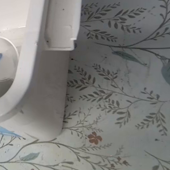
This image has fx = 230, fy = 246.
The range offset of the spot at 139,5 beyond the spot at 75,118 is 5 cm.
The actual distance between the spot at 75,118 and the spot at 95,66 is close to 7 cm.
The distance between the lens and the spot at 95,66 is 35 cm.
